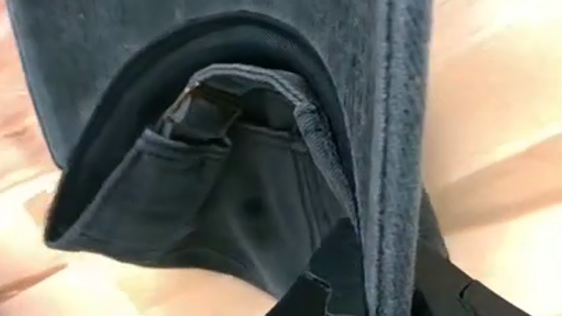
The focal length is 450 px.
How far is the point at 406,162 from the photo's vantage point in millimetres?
66

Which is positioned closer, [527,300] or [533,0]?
[533,0]

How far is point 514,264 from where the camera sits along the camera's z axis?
0.20 m

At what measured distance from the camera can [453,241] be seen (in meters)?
0.21

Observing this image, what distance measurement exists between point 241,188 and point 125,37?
7.9cm

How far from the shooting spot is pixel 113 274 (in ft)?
0.89

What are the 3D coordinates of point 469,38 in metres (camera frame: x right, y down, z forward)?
(0.080, -0.051, 0.180)

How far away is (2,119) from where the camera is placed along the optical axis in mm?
258

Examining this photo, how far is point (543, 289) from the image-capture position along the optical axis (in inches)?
7.95

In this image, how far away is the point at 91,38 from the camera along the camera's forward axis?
0.645 ft

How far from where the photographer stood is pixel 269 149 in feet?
0.62

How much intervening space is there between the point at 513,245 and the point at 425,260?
0.15 metres

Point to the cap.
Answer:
(248,84)

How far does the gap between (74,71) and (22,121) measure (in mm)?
76

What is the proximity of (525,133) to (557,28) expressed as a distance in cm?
4.6

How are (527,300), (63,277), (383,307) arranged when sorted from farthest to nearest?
(63,277) → (527,300) → (383,307)

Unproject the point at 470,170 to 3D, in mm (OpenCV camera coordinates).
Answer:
(88, 6, 196)

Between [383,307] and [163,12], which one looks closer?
[383,307]
